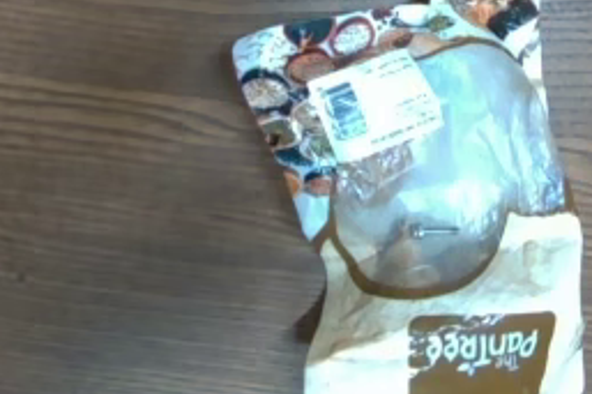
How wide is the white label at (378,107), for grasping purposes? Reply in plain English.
About 0.048 meters.

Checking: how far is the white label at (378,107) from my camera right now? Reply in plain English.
The white label at (378,107) sits about 0.317 meters away.

